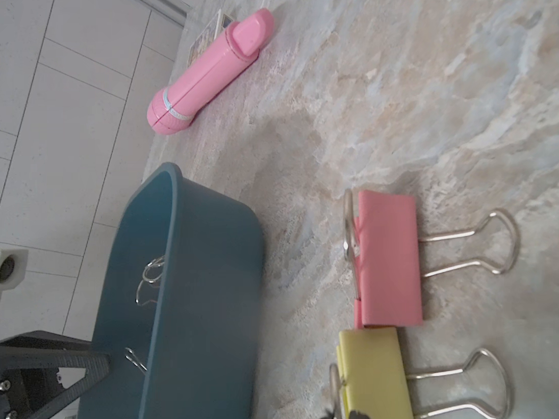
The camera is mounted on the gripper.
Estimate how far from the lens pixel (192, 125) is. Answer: About 17.8in
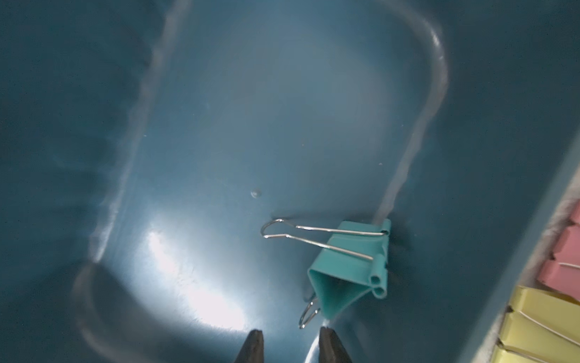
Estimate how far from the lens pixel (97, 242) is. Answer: About 4.8in
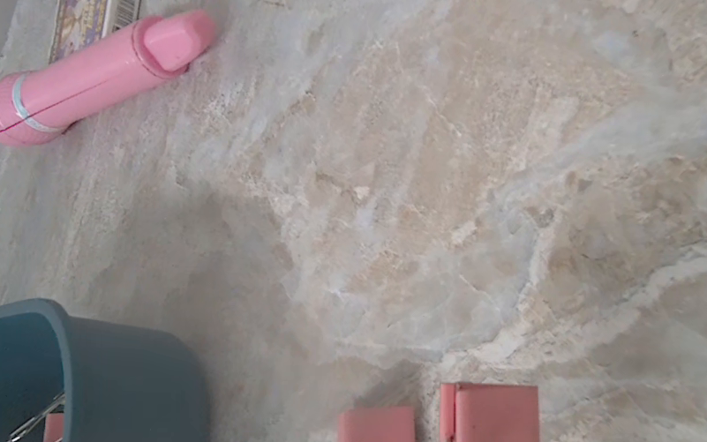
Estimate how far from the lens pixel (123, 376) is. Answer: About 10.0in
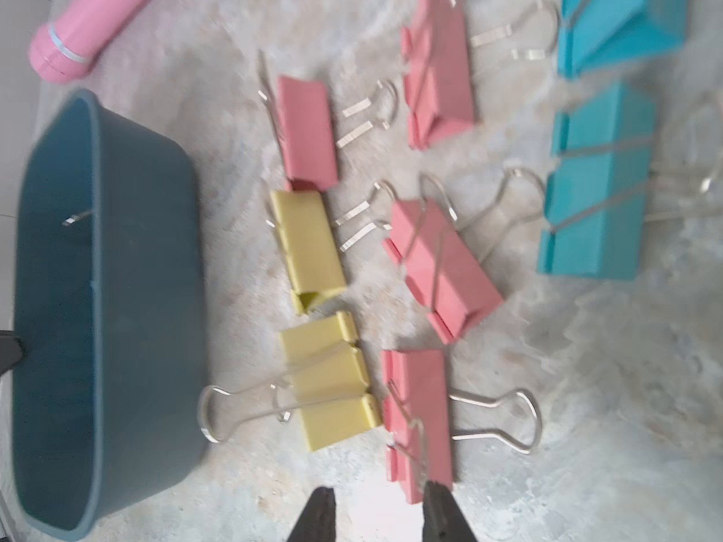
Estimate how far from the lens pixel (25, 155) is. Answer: About 24.4in
